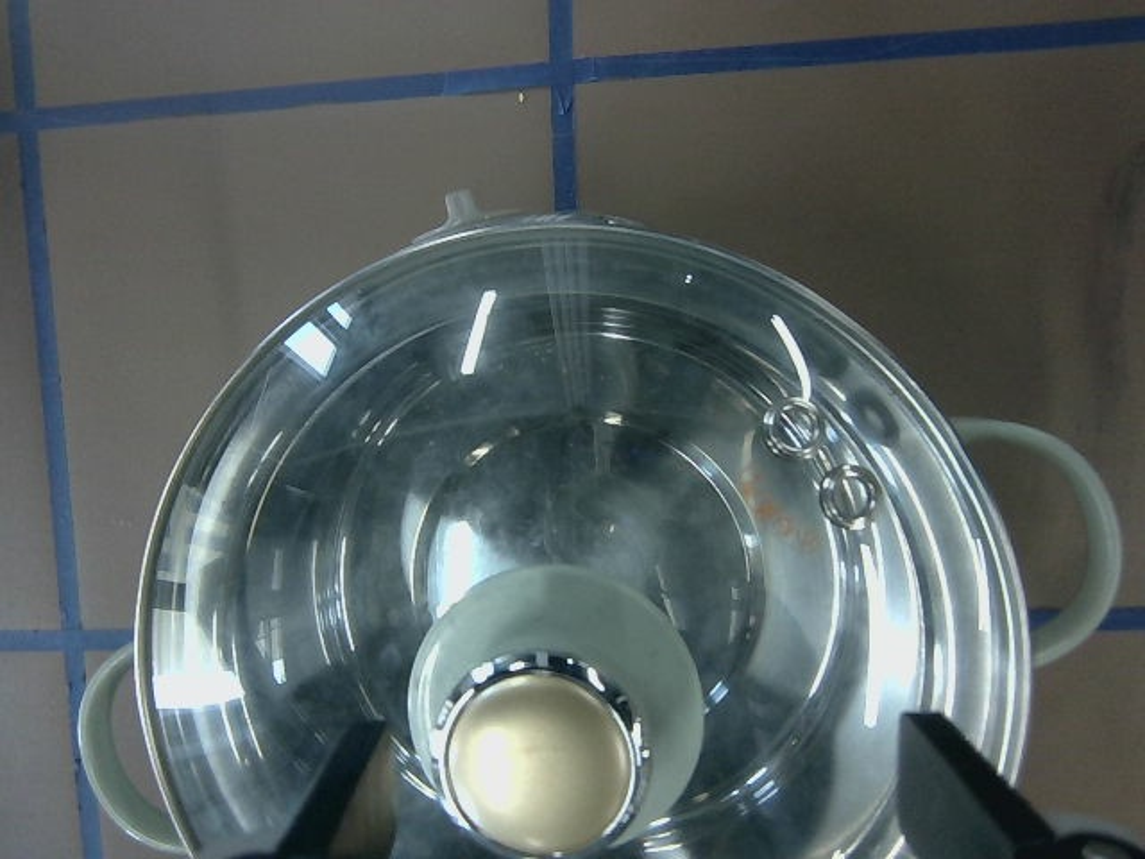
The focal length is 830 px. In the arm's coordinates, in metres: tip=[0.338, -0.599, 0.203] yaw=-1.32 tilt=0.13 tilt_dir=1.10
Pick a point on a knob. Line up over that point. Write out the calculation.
Knob: pixel (539, 761)
Where the gripper would land: (640, 713)
Error right in the picture ≈ -0.020 m
Error up in the picture ≈ -0.008 m
Picture right, in the arm's axes = (cos(yaw), sin(yaw)) = (cos(-1.32), sin(-1.32)) = (0.248, -0.969)
Picture up, in the arm's axes = (-sin(yaw), cos(yaw)) = (0.969, 0.248)
Move = error right × picture right + error up × picture up = -0.020 × (0.248, -0.969) + (-0.008) × (0.969, 0.248) = (-0.013, 0.017) m
Goal = tip + move = (0.338, -0.599) + (-0.013, 0.017) = (0.325, -0.582) m
Distance to move = √((-0.013)² + 0.017²) = 0.021 m
Lined up to begin with (within 0.02 m)? 0.021 ≥ 0.02, so no
